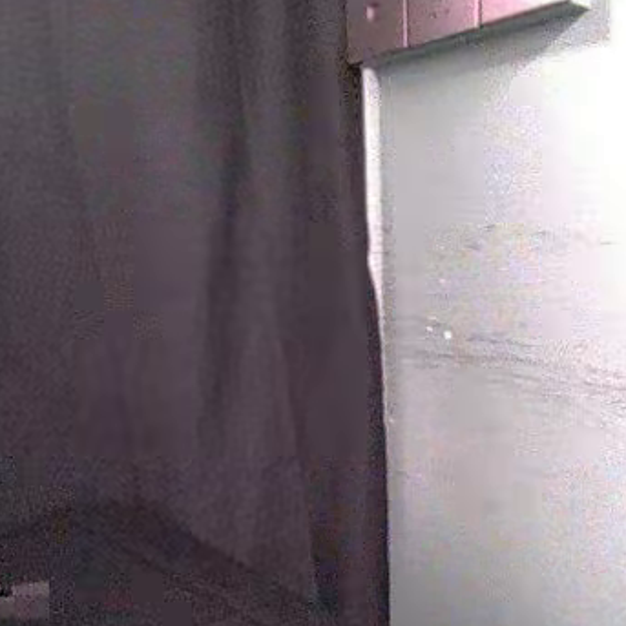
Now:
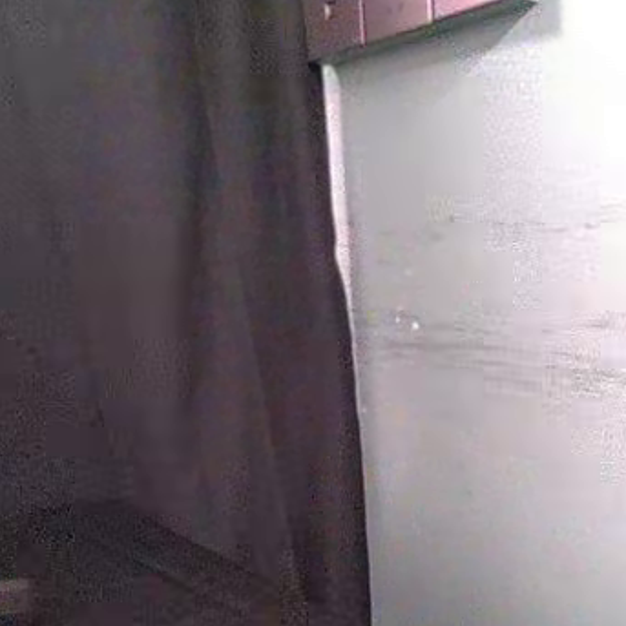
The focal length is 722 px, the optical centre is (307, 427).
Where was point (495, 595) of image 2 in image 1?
[521, 615]
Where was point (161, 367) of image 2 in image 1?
[188, 370]
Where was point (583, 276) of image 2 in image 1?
[625, 290]
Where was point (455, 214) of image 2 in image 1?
[493, 223]
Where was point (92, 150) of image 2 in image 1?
[126, 148]
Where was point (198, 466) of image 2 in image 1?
[221, 470]
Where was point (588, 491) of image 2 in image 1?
[623, 512]
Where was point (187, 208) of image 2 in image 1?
[219, 210]
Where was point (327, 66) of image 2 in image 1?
[368, 69]
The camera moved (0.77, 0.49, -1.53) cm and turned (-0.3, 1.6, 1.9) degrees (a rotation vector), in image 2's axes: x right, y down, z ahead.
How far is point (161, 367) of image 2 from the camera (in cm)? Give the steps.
Same point in image 1: (188, 370)
Lens distortion: small
Corrected for the turn = (188, 370) rotated by (0.3, -1.6, -1.9) degrees = (165, 370)
Shift in x = 165 − 161 = 4 px, too small to triangulate
Estimated depth ≈ 85.4 cm
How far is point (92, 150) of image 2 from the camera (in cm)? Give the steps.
Same point in image 1: (126, 148)
Lens distortion: small
Corrected for the turn = (126, 148) rotated by (0.3, -1.6, -1.9) degrees = (95, 148)
Shift in x = 95 − 92 = 3 px, too small to triangulate
Estimated depth ≈ 76.0 cm
